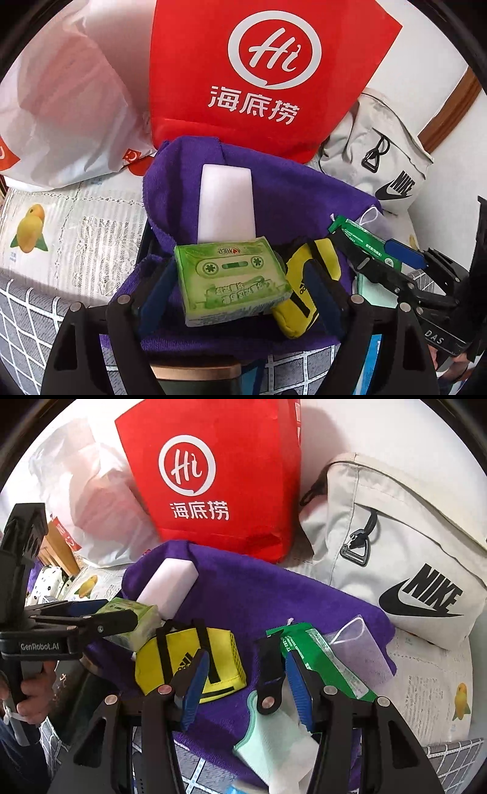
The z-distance from the camera to the green tissue pack located at (233, 278) is 0.11 meters.
From where the picture was taken, point (396, 214) is about 0.33 meters away.
Measured from the camera, point (313, 83) is 0.15 meters away.
The distance of the green tissue pack located at (233, 278) from point (288, 227) is about 0.13 meters.
Seen from the camera, point (288, 227) lies at a depth of 0.22 meters.
The estimated depth of point (203, 178) from the camera is 0.17 meters.
